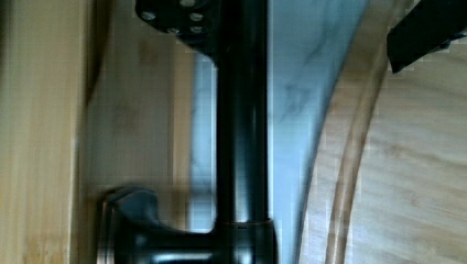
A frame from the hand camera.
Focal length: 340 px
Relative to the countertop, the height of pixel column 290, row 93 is 0 cm.
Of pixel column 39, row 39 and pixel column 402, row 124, pixel column 39, row 39 is higher.
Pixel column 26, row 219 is 12 cm above the countertop.
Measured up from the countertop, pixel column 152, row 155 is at 5 cm.
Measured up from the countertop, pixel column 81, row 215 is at 12 cm.
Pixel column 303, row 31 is 0 cm above the countertop.
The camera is 22 cm above the countertop.
